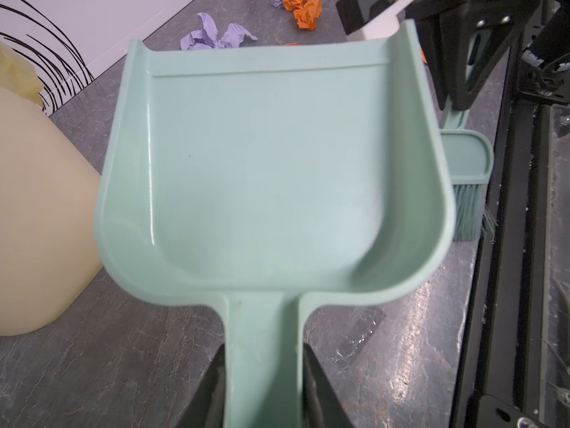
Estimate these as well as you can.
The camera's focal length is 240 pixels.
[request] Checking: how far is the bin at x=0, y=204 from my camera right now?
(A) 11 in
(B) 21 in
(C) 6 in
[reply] C
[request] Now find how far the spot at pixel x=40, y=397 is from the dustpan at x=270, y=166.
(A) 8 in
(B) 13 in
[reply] B
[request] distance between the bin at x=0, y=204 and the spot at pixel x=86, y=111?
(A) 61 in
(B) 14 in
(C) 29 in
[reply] B
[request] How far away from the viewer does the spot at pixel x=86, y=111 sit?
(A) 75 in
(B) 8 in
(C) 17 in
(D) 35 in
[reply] C
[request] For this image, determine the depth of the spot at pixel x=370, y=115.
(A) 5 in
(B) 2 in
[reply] A
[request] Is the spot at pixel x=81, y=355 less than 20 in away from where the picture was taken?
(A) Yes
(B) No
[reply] A
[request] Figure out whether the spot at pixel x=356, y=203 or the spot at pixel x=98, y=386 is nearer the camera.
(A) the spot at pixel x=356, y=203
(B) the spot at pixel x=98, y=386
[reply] A
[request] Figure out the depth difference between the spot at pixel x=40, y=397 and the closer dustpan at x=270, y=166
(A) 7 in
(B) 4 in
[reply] B
